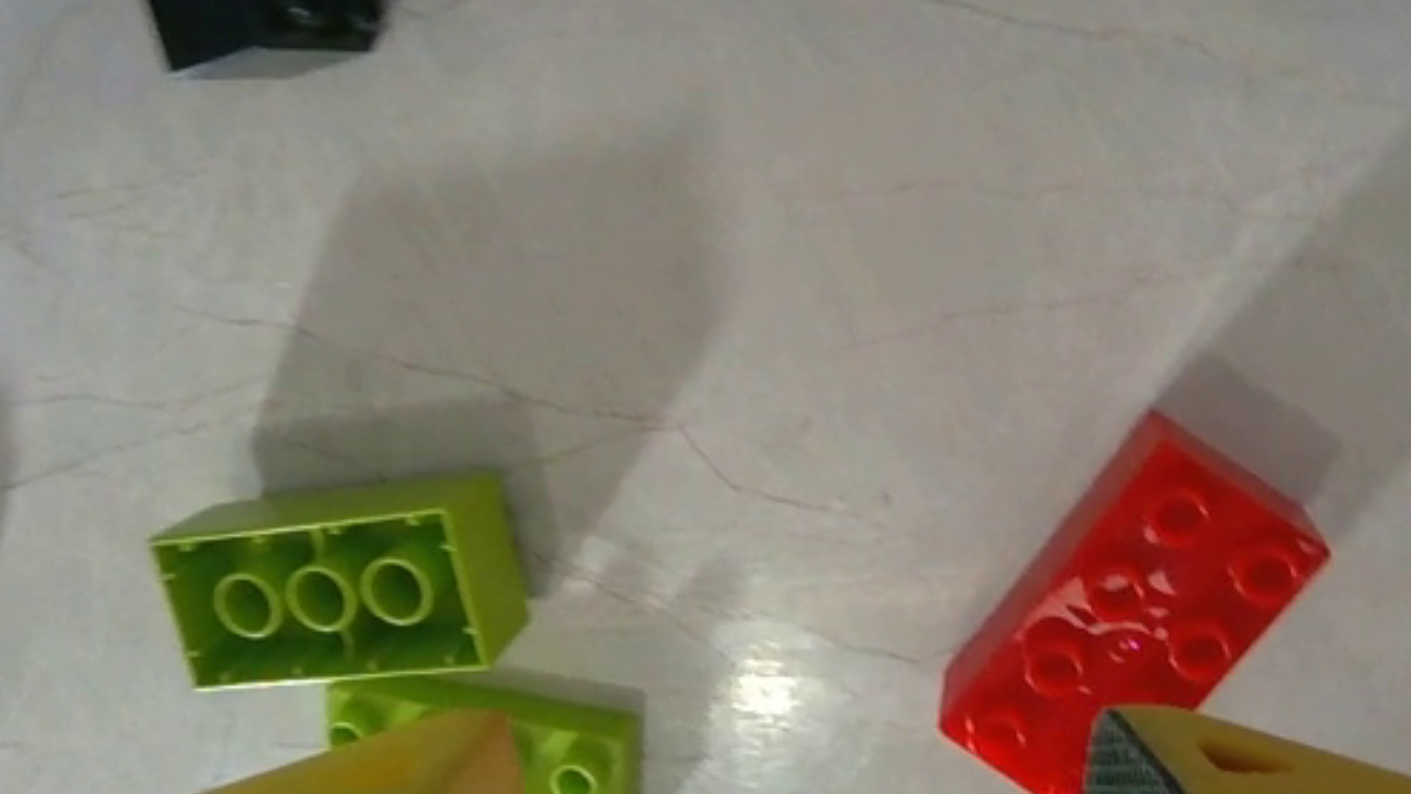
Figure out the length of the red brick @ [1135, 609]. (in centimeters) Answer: 6.5 centimeters
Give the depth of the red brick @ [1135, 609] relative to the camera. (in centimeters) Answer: 17.5 centimeters
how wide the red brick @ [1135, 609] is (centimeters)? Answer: 3.4 centimeters
